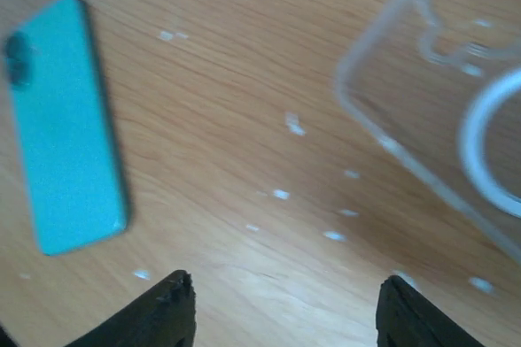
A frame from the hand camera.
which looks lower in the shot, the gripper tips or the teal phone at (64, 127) the gripper tips
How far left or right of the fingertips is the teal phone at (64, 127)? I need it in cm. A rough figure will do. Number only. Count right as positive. -13
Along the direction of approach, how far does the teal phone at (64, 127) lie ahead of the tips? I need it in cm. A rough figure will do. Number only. 12
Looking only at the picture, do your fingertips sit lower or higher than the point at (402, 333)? higher
